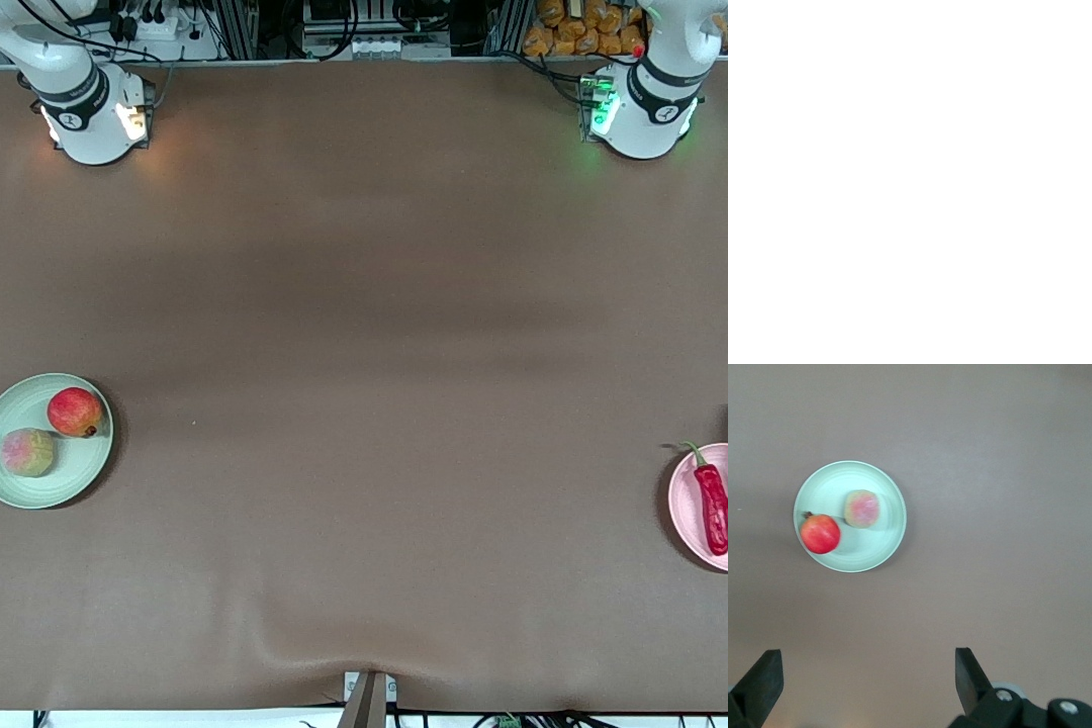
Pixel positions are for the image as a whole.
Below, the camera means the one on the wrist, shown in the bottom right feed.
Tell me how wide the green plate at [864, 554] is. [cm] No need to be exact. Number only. 23
